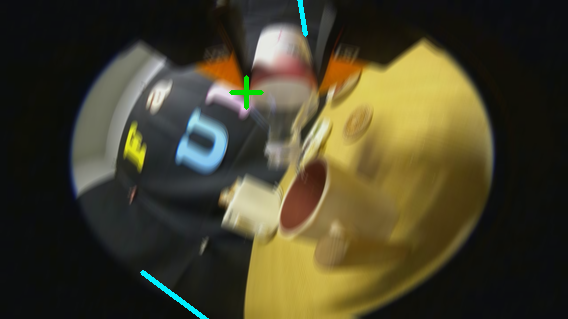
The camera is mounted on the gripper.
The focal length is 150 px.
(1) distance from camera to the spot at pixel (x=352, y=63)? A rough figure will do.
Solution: 75 mm
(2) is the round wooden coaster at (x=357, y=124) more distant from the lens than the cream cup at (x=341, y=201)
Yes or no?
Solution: Yes
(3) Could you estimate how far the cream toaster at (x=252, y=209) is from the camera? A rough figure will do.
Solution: 391 mm
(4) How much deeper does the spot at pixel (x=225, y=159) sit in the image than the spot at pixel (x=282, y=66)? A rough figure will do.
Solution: 649 mm
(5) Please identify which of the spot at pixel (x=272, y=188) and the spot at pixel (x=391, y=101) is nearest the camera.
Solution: The spot at pixel (x=391, y=101)
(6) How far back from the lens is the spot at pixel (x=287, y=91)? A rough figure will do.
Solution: 99 mm
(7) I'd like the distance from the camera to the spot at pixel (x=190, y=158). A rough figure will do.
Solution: 736 mm
